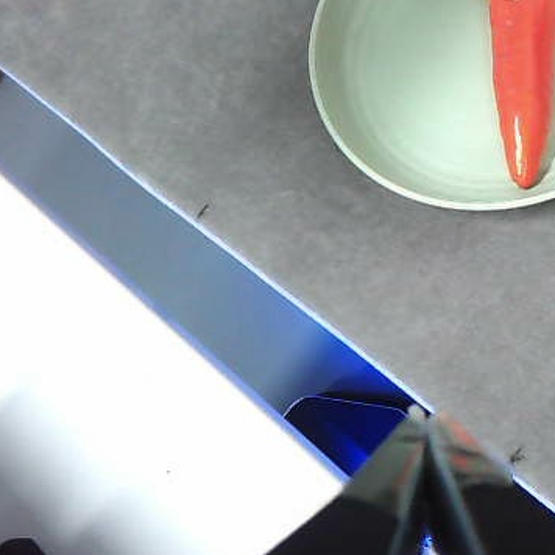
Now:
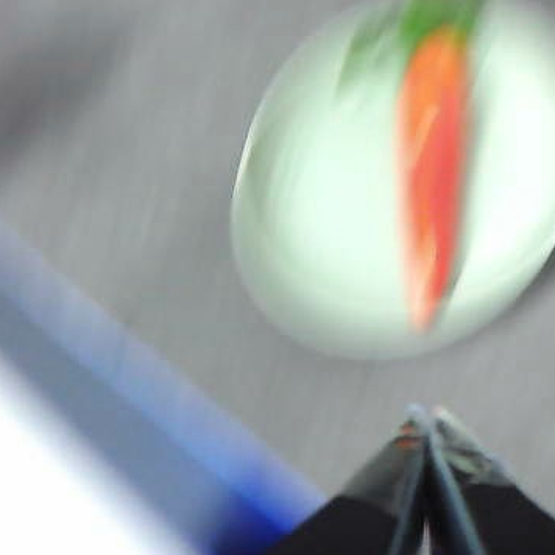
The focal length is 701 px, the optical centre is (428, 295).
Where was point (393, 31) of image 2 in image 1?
out of view
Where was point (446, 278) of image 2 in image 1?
[551, 136]
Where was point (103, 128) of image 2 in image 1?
out of view
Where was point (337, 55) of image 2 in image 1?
out of view
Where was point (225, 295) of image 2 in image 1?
[307, 153]
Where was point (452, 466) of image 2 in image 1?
on the gripper
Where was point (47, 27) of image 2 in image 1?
out of view
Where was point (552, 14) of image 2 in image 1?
out of view
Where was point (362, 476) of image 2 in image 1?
on the gripper
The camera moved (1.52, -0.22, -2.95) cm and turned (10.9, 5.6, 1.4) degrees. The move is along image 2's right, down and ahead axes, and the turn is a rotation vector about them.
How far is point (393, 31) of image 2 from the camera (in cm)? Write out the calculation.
Same point in image 1: out of view, so can't triangulate
Depth ≈ 48.2 cm
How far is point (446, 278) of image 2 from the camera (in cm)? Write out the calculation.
Same point in image 1: (551, 136)
Lens distortion: small
Without the rotation = (551, 136) rotated by (-10.9, -5.6, -1.4) degrees = (477, 271)
Parallax in x = 477 - 446 = 31 px
Pixels from centre = 477 - 428 = 49 px
Depth = (focal length × move right - pixels from centre × move ahead) / parallax = (701 × 1.52 - 49 × (-2.95)) / 31 = (1065.52 - (-144.55)) / 31 = 1210.07 / 31 = 39.0 cm
